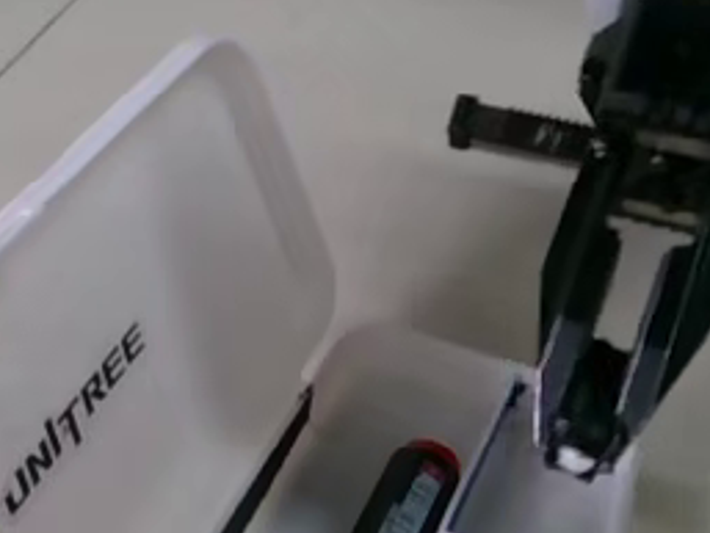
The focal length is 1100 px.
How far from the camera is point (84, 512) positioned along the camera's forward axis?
22.1 centimetres

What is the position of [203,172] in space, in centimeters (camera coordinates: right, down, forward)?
(-3.6, -2.2, 25.9)

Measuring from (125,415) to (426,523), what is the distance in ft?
0.244

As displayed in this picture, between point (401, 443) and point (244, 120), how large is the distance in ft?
0.306

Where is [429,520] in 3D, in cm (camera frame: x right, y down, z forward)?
(1.7, 5.9, 25.3)

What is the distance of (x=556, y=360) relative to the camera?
0.255m

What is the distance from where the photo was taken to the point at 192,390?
0.835 ft

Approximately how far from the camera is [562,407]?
252 mm

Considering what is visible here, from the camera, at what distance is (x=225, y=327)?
10.49 inches

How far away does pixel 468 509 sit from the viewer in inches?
10.72

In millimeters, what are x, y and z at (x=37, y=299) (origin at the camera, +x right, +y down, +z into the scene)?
(-62, 6, 209)

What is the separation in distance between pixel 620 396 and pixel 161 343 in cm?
10.4

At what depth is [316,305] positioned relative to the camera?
299 mm

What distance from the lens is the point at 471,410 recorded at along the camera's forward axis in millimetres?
299

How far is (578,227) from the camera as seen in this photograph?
0.262 metres
